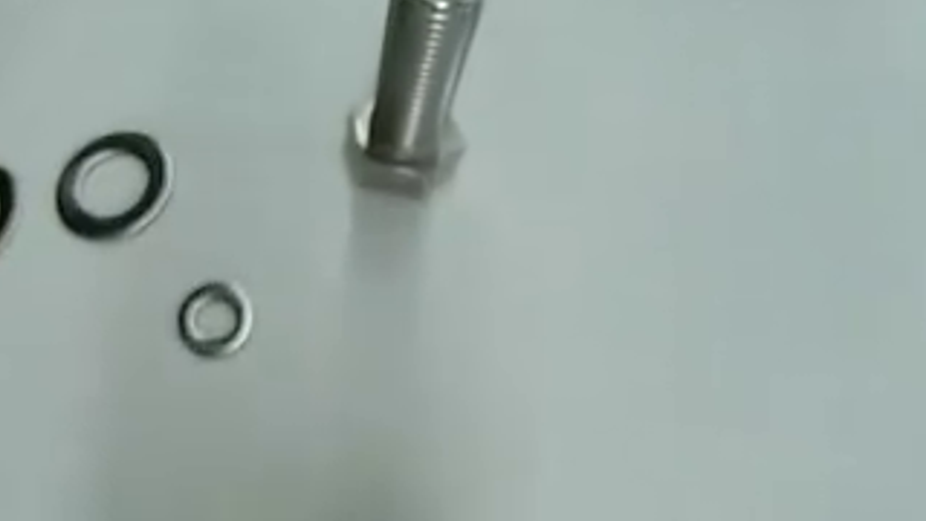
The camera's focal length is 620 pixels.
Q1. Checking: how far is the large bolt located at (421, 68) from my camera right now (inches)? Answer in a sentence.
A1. The distance between the lens and the large bolt located at (421, 68) is 4.9 inches.

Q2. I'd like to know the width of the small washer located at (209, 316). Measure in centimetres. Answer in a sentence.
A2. The small washer located at (209, 316) is roughly 2.0 centimetres across.

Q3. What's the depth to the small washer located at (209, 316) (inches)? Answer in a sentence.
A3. The z-distance from the camera to the small washer located at (209, 316) is 5.9 inches.

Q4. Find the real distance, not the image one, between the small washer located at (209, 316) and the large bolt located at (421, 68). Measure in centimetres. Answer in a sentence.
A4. Going straight from the small washer located at (209, 316) to the large bolt located at (421, 68) covers 7.9 centimetres.

